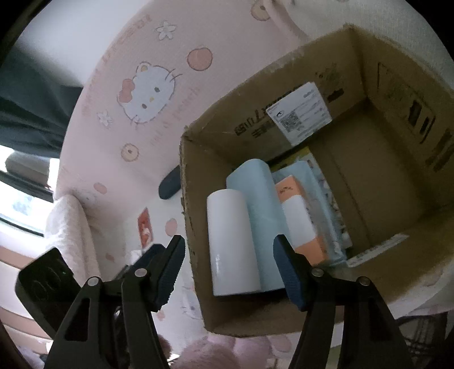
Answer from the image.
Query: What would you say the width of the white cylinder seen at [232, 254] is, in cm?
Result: Looks like 4.0 cm.
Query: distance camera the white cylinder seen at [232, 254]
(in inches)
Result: Estimated at 5.6 in.
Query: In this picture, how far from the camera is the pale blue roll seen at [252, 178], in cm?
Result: I'd say 20.4 cm.
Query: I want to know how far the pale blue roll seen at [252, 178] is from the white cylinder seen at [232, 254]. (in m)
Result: ~0.095 m
